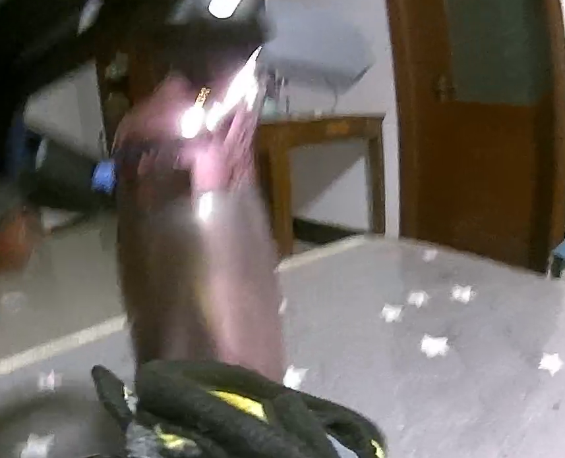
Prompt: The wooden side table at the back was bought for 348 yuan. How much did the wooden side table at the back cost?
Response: The wooden side table cost 348 yuan.

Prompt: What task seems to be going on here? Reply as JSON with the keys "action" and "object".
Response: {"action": "handling with a gripper", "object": "shiny bottle-like container"}

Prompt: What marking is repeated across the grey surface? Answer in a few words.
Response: Small white stars

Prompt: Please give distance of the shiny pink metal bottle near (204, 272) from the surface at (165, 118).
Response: 5.8 centimetres

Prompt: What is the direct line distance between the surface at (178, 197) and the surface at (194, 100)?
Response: Roughly 3.6 centimetres.

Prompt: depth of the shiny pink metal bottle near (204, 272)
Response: Depth: 17.6 centimetres.

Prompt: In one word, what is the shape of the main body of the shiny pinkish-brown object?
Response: Cylindrical

